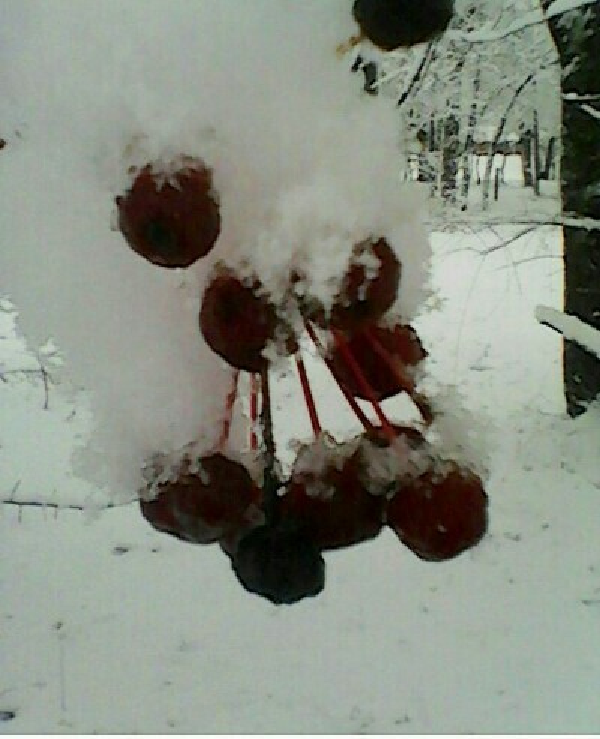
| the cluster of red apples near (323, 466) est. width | 1.6 inches |
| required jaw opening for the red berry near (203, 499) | 0.5 inches |
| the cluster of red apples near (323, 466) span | 2.3 inches |
